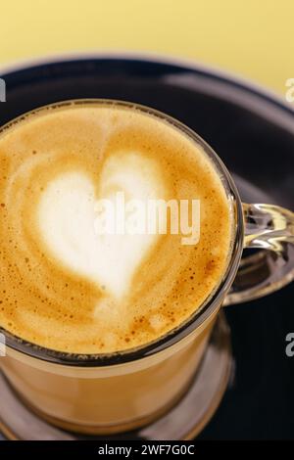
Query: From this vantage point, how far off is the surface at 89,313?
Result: Approx. 0.303 metres.
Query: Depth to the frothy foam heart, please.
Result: Approx. 0.316 metres.
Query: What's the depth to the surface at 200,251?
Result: Approx. 0.310 metres.
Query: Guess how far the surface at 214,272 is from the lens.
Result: Approx. 0.307 metres.
